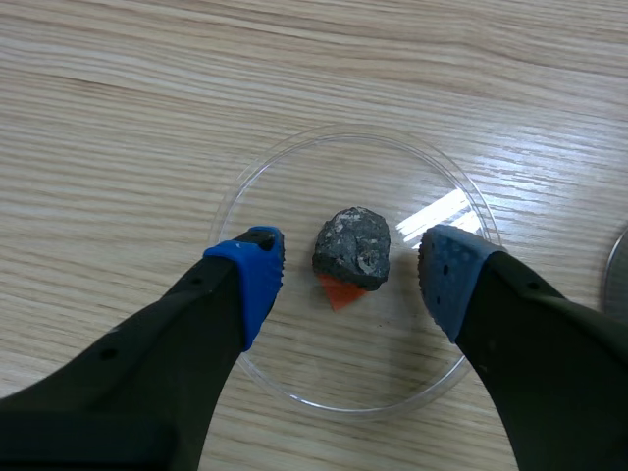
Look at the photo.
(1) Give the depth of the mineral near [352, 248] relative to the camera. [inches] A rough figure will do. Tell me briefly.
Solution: The mineral near [352, 248] has a depth from the camera of 4 in.
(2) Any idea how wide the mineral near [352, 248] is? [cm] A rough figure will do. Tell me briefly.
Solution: In reality, the mineral near [352, 248] is 2 cm wide.
